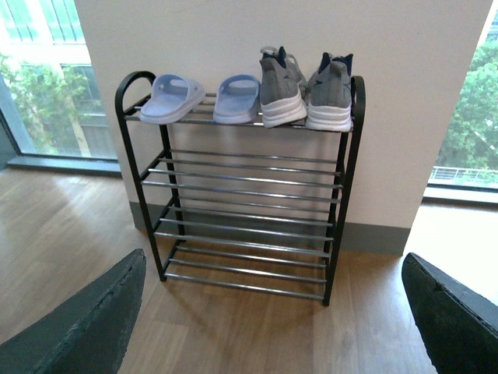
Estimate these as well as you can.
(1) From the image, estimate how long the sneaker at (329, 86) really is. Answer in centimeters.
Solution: roughly 12.7 centimeters
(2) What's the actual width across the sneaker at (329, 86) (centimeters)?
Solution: roughly 7.6 centimeters
